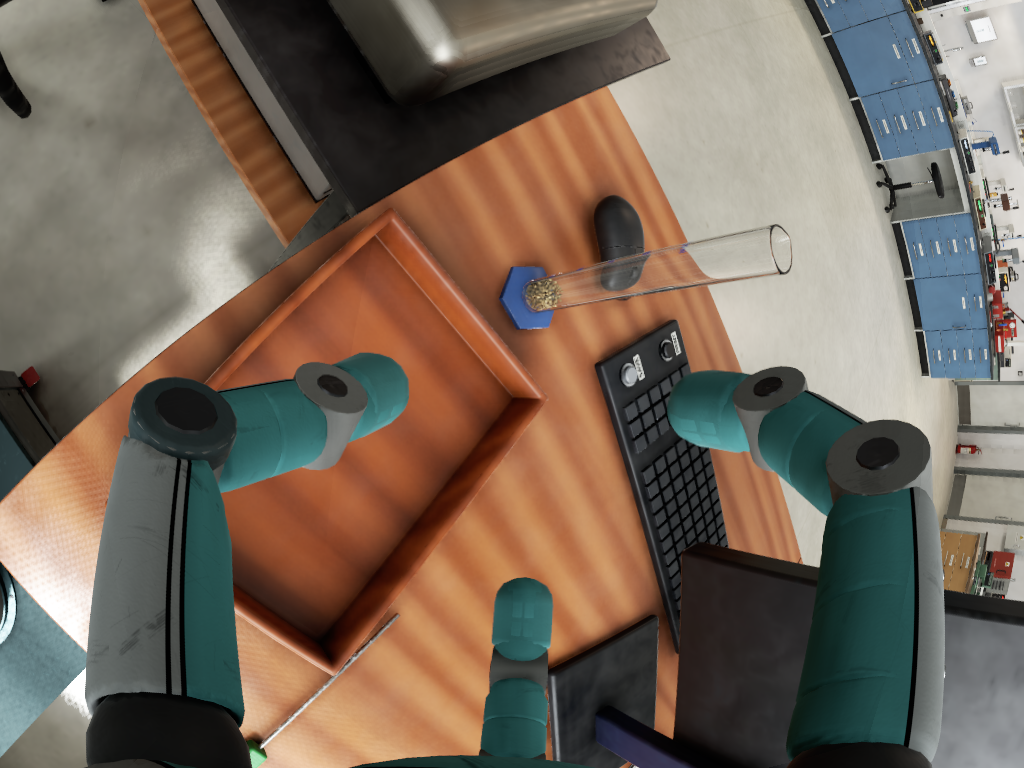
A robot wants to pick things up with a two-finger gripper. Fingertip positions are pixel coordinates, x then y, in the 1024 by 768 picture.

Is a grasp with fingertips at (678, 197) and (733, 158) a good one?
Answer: No

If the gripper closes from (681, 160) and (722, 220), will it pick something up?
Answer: No

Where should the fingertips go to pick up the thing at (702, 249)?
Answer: [[727, 215], [744, 298]]

